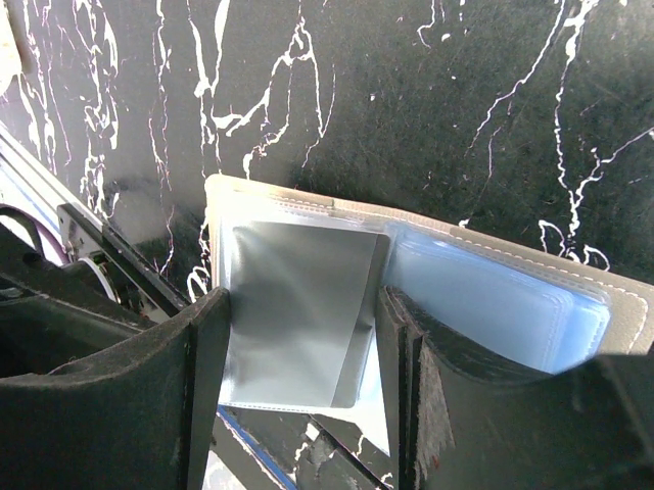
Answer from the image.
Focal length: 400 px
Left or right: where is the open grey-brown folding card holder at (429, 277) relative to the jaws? right
